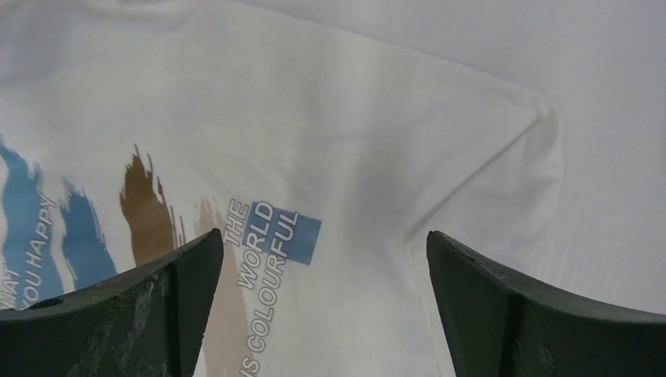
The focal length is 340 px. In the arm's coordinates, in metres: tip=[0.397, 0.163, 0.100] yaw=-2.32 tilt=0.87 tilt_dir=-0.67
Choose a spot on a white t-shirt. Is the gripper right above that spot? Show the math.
White t-shirt: at (204, 114)
Spot straight below the gripper: (336, 220)
Offset right in the picture ≈ -0.092 m
Offset up in the picture ≈ 0.073 m
Picture right, in the arm's axes = (cos(yaw), sin(yaw)) = (cos(-2.32), sin(-2.32)) = (-0.681, -0.732)
Picture up, in the arm's axes = (-sin(yaw), cos(yaw)) = (0.732, -0.681)
Move = offset right × picture right + offset up × picture up = -0.092 × (-0.681, -0.732) + 0.073 × (0.732, -0.681) = (0.116, 0.018) m
Target = tip + move = (0.397, 0.163) + (0.116, 0.018) = (0.513, 0.181) m
Length of the move = √(0.116² + 0.018²) = 0.117 m
Lined up (within 0.02 m)? 0.117 ≥ 0.02, so no
